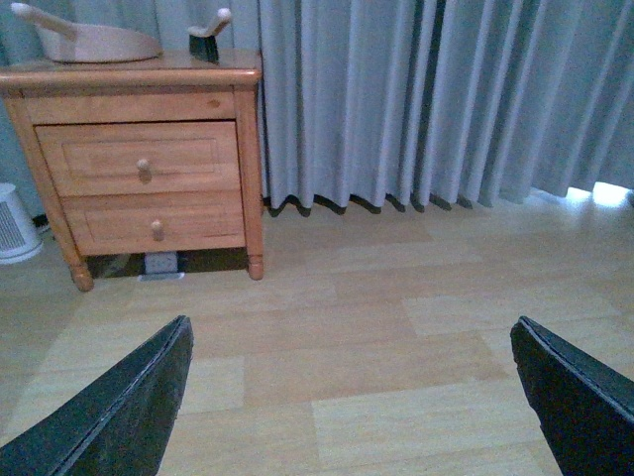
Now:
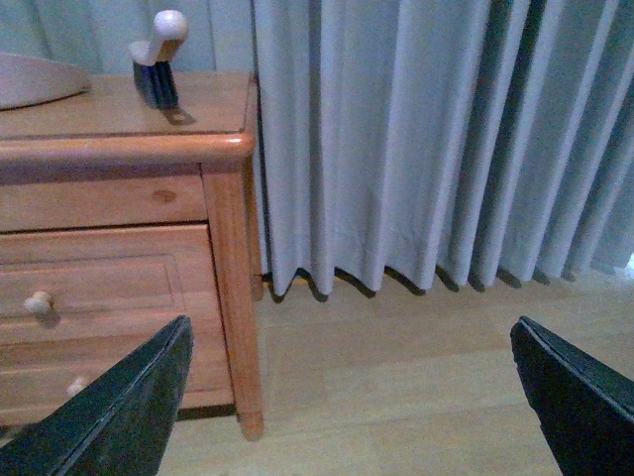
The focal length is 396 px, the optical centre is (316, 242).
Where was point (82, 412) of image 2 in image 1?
on the gripper
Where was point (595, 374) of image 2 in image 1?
on the gripper
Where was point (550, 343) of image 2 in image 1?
on the gripper
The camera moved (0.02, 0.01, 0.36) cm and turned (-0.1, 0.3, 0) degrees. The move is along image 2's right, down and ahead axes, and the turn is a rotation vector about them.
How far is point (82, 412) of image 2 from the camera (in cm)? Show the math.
In image 1: it moves with the camera, so can't triangulate
Depth ≈ 6.7 cm
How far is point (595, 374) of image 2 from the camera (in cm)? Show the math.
In image 1: it moves with the camera, so can't triangulate
Depth ≈ 7.7 cm
